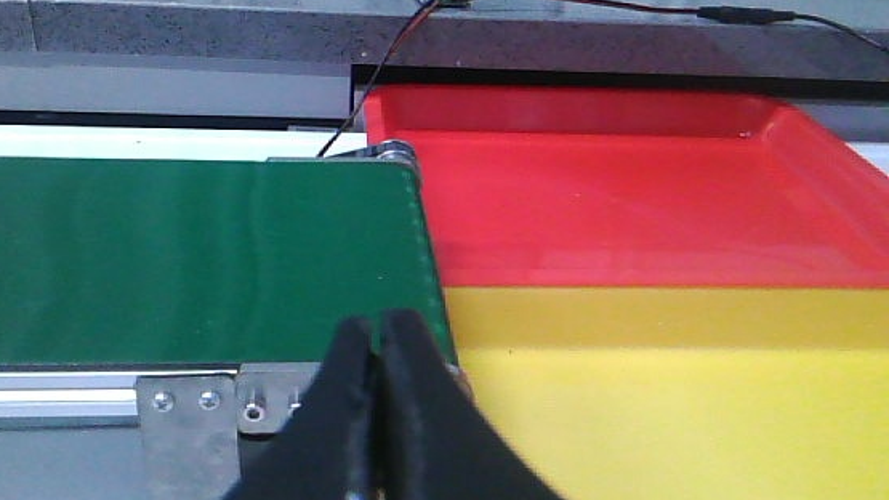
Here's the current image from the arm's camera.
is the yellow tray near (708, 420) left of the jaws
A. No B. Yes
A. No
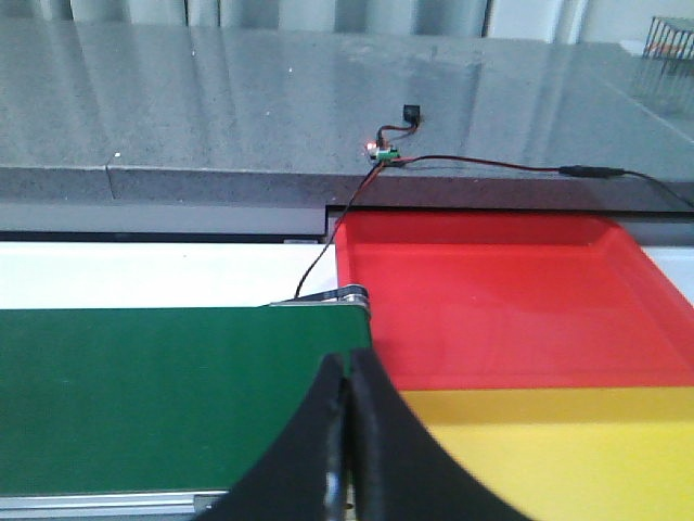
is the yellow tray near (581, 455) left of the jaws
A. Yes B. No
B. No
